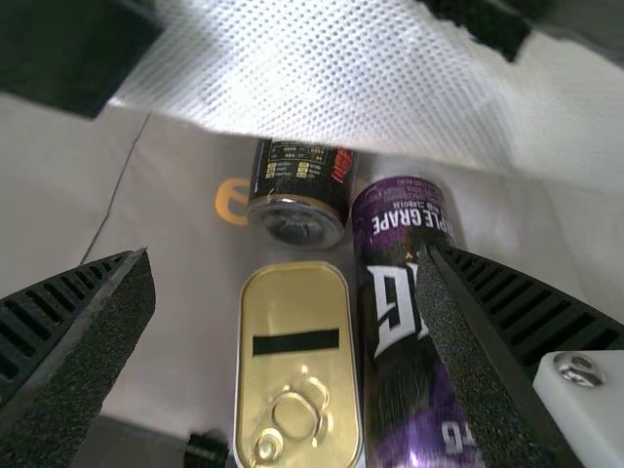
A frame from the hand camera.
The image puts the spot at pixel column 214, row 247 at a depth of 24 cm.
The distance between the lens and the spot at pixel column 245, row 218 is 26 cm.
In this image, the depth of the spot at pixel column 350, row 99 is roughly 8 cm.
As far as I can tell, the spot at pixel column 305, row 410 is 17 cm from the camera.
